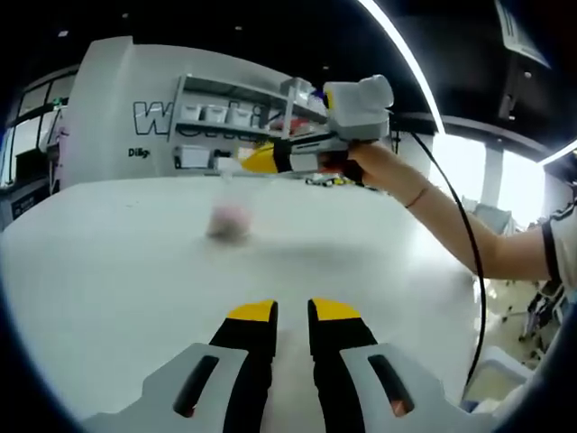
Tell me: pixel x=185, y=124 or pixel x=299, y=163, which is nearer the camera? pixel x=299, y=163
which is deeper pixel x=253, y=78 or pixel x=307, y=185 pixel x=253, y=78
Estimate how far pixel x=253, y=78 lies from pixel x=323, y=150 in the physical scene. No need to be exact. around 3357 mm
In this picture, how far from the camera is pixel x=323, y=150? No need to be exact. around 206 mm
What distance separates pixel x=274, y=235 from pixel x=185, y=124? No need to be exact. around 2510 mm
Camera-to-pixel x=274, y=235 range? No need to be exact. around 336 mm
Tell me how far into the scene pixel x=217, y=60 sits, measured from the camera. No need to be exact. around 2086 mm
